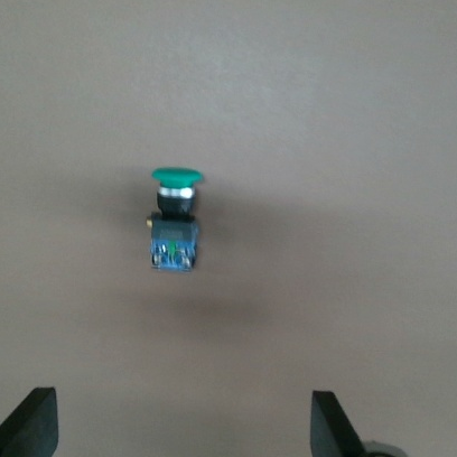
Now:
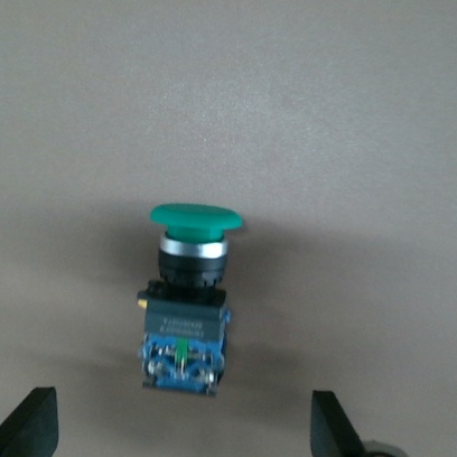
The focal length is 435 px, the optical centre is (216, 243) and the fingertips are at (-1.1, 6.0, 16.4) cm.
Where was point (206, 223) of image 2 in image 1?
[182, 177]
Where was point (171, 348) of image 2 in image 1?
[166, 247]
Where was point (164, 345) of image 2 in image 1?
[162, 245]
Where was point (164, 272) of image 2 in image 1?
[160, 205]
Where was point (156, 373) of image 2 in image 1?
[158, 261]
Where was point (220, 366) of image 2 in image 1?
[192, 255]
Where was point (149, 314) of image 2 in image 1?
[153, 228]
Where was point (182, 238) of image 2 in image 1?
[169, 186]
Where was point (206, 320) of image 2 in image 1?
[184, 230]
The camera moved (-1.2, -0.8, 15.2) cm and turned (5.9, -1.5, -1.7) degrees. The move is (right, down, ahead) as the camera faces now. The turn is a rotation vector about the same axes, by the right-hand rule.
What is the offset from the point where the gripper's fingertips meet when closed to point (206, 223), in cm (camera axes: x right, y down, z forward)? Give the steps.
Same point in image 1: (182, 177)
Lens distortion: small, but the parallax is too slight for a reliable depth
Depth by eye: about 17.0 cm
Right of the camera = (x - centre x) * depth / focal length = (206 - 216) * 17.0 / 435 = -0.4 cm
Down from the camera = (y - centre y) * depth / focal length = (223 - 243) * 17.0 / 435 = -0.8 cm
From the fingertips = (right, down, depth) - fingertips = (-0.4, -0.8, 17.0) - (-1.1, 6.0, 16.4) = (0.7, -6.8, 0.6) cm
Would closing now pinch that exact spot? no
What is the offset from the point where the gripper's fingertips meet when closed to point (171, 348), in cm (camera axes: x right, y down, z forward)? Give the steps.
Same point in image 1: (166, 247)
Lens distortion: small
Corrected for the turn = (166, 247) rotated by (-5.9, 1.5, 1.7) degrees = (176, 291)
Parallax in y = 291 - 348 = -57 px
Pixels from centre = 291 - 243 = 48 px
Depth = (focal length * move down - pixels from centre * move ahead) / parallax = (435 * (-0.8) - 48 * 15.2) / (-57) = (-348 - 729.6) / (-57) = -1077.6 / (-57) = 18.9 cm
Right of the camera = (x - centre x) * depth / focal length = (171 - 216) * 18.9 / 435 = -2.0 cm
Down from the camera = (y - centre y) * depth / focal length = (348 - 243) * 18.9 / 435 = 4.6 cm
From the fingertips = (right, down, depth) - fingertips = (-2.0, 4.6, 18.9) - (-1.1, 6.0, 16.4) = (-0.9, -1.4, 2.5) cm
Would closing now pinch that exact spot? no
